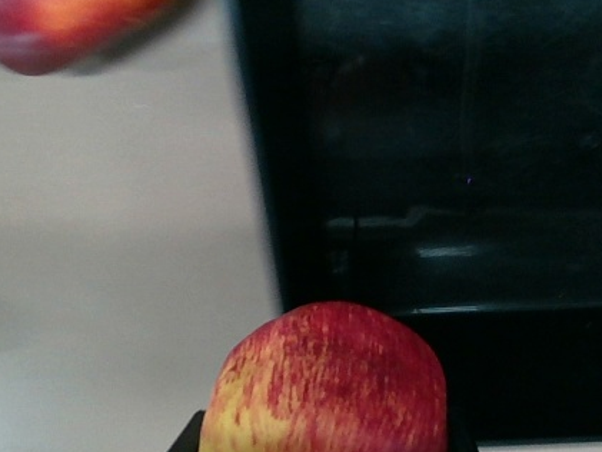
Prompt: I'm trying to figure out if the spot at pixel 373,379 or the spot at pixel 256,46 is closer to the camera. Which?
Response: I'd say the spot at pixel 373,379.

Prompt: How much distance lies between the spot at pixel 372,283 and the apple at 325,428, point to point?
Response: Straight line: 8.8 inches.

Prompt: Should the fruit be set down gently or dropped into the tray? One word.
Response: gently

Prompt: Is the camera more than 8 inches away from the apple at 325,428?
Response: no

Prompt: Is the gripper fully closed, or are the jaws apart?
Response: The jaws are apart, with something between them.

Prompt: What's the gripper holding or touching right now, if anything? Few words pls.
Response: a red and yellow apple

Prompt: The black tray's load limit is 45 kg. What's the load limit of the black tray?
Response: The black tray's load limit is 45 kg.

